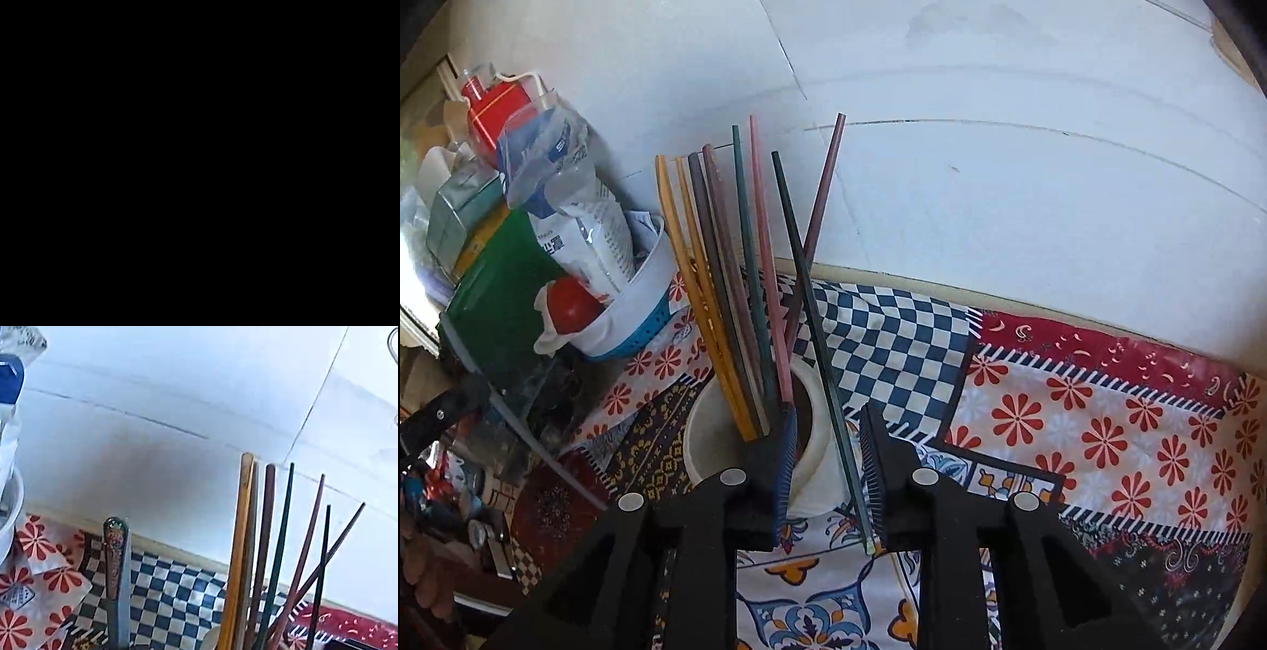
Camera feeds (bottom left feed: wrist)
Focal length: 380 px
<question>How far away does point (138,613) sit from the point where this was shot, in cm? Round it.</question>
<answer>~36 centimeters.</answer>
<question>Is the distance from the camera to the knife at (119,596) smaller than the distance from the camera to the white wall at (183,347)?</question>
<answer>Yes.</answer>
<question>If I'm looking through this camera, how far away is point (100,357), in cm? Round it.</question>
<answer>~29 centimeters.</answer>
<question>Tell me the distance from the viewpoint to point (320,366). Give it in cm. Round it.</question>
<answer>~28 centimeters.</answer>
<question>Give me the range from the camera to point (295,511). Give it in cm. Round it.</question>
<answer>~35 centimeters.</answer>
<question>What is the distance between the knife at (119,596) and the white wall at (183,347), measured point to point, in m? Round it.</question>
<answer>~0.22 meters.</answer>
